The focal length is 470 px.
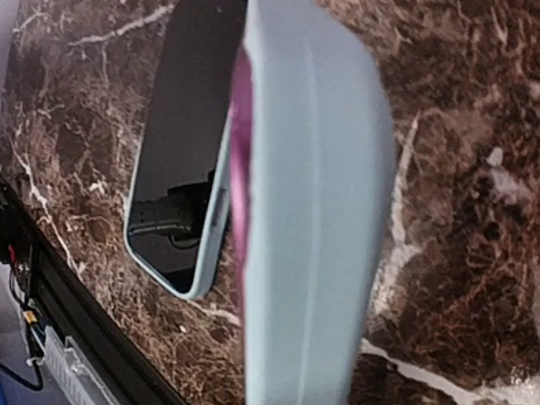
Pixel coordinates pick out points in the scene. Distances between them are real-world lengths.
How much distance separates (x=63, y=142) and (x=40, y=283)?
5.99 inches

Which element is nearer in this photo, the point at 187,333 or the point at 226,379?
the point at 226,379

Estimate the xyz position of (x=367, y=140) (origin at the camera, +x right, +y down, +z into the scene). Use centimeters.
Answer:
(0.9, -0.6, 4.5)

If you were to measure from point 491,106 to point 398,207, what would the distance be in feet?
0.154

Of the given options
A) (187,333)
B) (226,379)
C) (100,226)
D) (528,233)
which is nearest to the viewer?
(528,233)

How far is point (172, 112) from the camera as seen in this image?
0.232m

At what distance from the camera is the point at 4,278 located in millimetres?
542

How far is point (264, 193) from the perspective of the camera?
0.145 feet

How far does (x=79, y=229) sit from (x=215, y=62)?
209 mm

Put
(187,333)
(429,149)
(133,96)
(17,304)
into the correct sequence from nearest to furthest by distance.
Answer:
(429,149), (187,333), (133,96), (17,304)

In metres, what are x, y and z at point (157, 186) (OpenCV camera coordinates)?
(-0.059, -0.009, 0.243)

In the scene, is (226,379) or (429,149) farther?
(226,379)

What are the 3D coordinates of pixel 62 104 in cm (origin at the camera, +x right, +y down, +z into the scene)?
(-18.7, -8.9, 38.8)

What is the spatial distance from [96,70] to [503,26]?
0.969 feet

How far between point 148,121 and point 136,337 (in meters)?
0.139

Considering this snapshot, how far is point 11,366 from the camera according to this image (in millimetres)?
549

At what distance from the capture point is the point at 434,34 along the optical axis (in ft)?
0.478

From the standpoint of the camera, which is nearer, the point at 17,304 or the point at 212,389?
the point at 212,389

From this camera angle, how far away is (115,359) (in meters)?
0.312

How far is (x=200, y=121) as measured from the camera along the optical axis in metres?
0.215

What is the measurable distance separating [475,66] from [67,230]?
341mm

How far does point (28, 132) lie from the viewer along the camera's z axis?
466 millimetres

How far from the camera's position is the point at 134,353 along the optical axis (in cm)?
29.0
